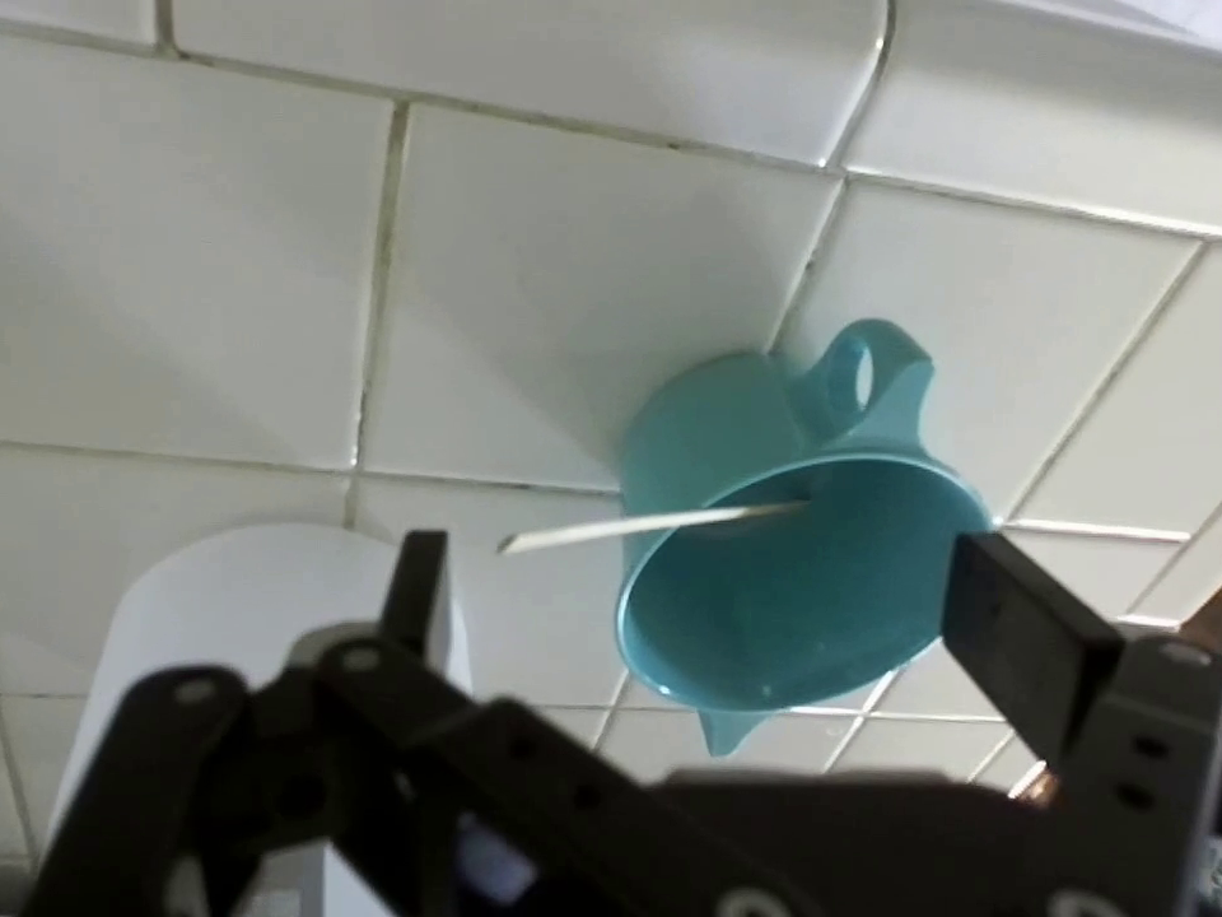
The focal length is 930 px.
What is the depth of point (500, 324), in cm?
25.3
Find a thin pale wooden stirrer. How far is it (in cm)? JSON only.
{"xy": [654, 525], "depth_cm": 23.2}
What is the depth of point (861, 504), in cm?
26.4
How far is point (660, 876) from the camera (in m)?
0.073
